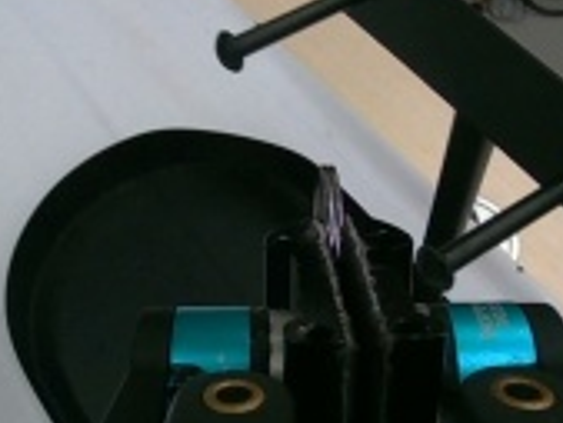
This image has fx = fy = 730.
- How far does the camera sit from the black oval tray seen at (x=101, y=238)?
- 0.346 m
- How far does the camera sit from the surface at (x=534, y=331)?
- 0.088 m
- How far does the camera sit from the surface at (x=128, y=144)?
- 0.338 m
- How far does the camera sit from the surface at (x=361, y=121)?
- 0.387 m
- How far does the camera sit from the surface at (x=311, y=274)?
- 0.102 m
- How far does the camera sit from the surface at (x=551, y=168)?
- 0.150 m
